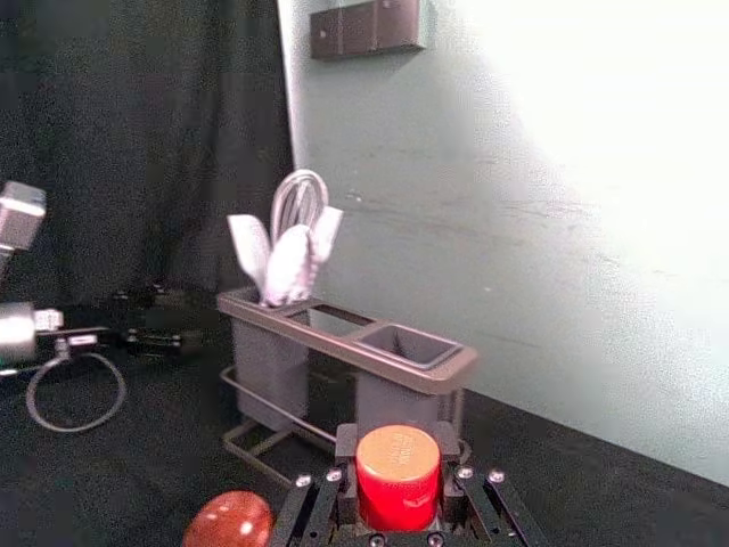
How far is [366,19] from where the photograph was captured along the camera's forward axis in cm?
82.2

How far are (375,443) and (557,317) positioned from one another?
733 millimetres

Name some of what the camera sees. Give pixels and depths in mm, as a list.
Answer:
- red cap (398, 476): 127 mm
- dark curtain (137, 137): 828 mm

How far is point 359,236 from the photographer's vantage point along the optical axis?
1024 mm

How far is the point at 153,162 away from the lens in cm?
85.9

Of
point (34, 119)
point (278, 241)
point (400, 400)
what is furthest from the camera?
point (34, 119)

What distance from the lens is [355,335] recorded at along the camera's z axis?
0.330m

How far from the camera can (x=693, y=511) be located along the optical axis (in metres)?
0.389

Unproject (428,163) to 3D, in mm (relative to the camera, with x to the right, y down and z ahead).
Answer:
(126, -214, 863)

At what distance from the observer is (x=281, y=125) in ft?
3.207

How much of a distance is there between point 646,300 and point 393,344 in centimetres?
53.9

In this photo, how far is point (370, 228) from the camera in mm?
996

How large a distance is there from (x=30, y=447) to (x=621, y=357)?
32.18 inches

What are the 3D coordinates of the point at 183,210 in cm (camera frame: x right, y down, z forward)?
(-37.3, -13.3, 92.9)

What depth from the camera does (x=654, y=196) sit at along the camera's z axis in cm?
65.1

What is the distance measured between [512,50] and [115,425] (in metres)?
0.765

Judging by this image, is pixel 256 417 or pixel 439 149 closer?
pixel 256 417

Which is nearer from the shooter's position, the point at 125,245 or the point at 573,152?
the point at 573,152
